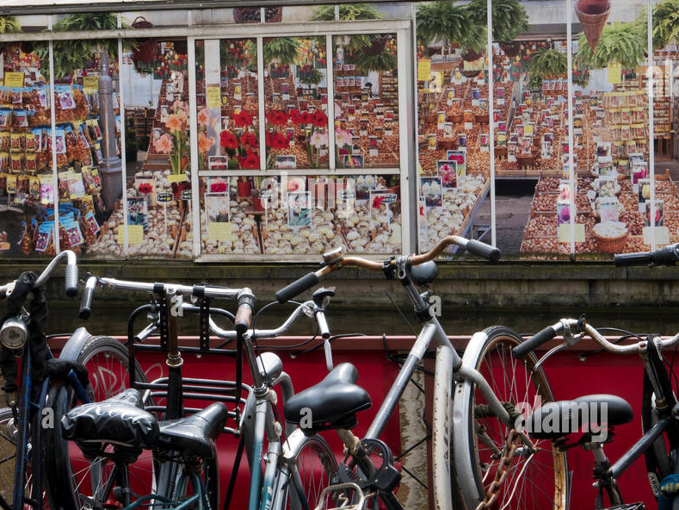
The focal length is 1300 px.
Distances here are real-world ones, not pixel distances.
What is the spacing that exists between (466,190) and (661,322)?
2.46 m

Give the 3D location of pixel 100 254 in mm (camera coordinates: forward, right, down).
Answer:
(14852, -2736, -5)

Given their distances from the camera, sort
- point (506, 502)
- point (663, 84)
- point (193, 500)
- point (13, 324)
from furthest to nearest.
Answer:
point (663, 84) > point (506, 502) > point (13, 324) > point (193, 500)

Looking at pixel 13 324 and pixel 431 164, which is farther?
pixel 431 164

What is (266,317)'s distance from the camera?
565 inches

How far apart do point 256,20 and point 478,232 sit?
133 inches

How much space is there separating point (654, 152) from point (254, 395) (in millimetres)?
10374

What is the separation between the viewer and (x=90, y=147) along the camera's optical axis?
48.7ft

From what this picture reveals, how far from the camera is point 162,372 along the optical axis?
544 cm

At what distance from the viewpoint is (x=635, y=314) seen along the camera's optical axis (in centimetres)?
1355

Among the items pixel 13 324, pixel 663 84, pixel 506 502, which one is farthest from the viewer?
pixel 663 84

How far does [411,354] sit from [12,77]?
38.1 ft

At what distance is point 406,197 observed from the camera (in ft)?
46.4

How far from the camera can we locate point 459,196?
1408 centimetres

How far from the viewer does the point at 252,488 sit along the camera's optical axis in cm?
371

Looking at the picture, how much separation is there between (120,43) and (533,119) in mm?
4715

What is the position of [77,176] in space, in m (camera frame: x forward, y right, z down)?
(14.87, -3.00, -0.90)

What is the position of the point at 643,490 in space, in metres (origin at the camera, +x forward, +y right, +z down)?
(5.23, 1.21, 0.93)

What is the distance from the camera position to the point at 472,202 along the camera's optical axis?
14.0 meters

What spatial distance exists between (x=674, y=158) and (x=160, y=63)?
5.71 metres

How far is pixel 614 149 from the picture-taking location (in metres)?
13.7

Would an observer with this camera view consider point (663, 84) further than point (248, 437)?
Yes
